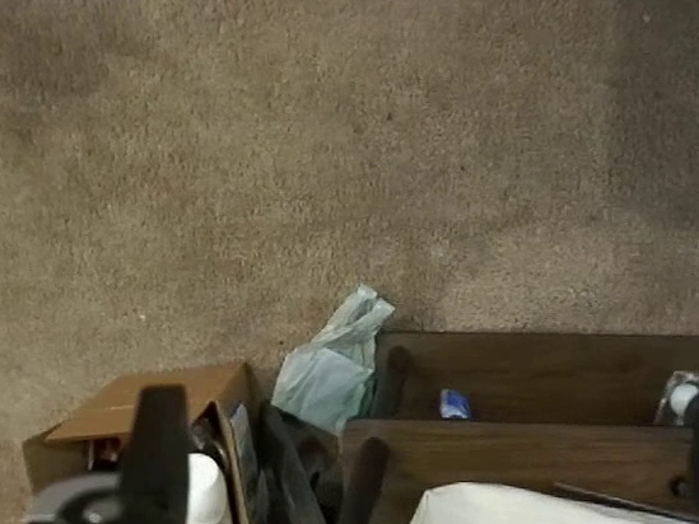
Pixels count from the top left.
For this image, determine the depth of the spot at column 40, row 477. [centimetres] 113
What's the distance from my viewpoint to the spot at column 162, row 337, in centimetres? 132
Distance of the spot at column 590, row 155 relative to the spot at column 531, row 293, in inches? 8
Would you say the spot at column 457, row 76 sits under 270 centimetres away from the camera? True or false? True
